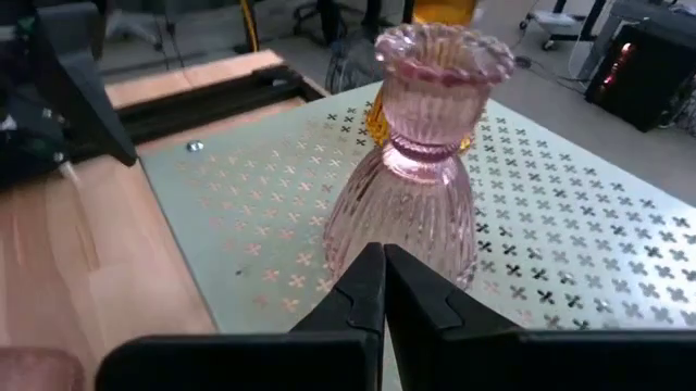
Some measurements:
Depth estimate for the green stand @ x=566, y=239, please. (Unit: m) Format: JSON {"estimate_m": 0.164}
Depth estimate for the pink holder @ x=419, y=173, please. (Unit: m) Format: JSON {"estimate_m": 0.121}
Depth estimate for point x=260, y=192, please. (Unit: m) Format: JSON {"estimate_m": 0.178}
Depth estimate for point x=106, y=115, please. (Unit: m) Format: JSON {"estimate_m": 0.176}
Depth estimate for point x=290, y=59, please. (Unit: m) Format: JSON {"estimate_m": 2.591}
Depth estimate for point x=164, y=54, please. (Unit: m) Format: JSON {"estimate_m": 2.572}
